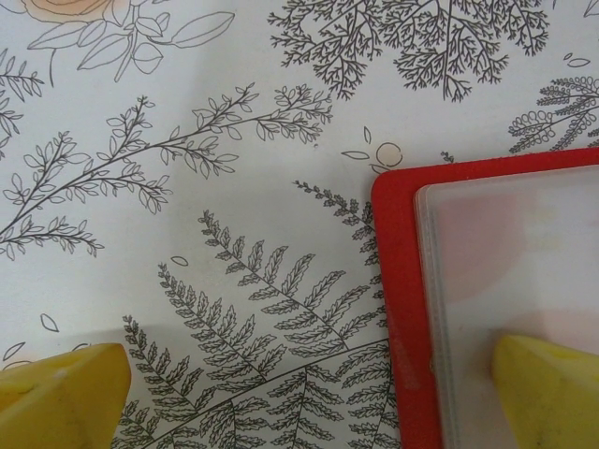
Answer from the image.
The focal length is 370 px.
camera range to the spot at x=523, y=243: 10.1 centimeters
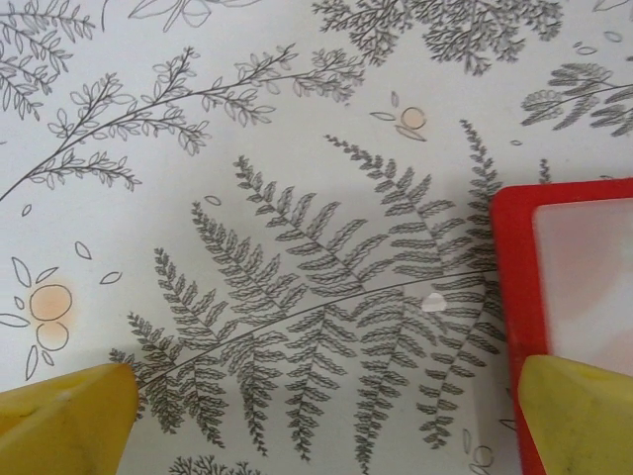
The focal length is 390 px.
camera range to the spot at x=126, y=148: 12.1 centimeters
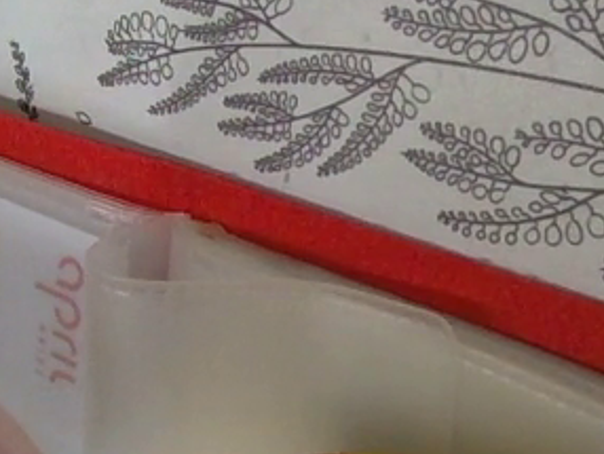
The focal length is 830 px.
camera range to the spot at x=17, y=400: 12.6 centimeters
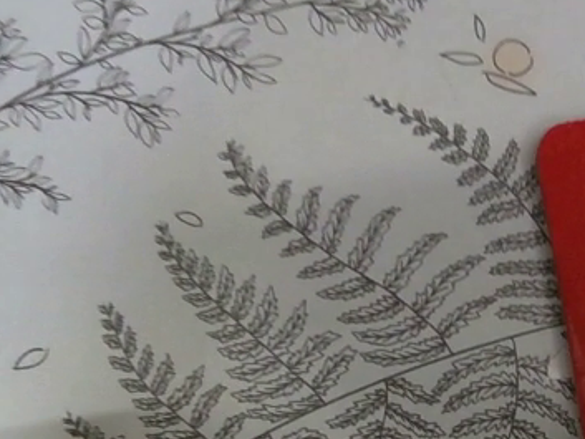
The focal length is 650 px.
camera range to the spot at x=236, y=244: 12.2 centimeters
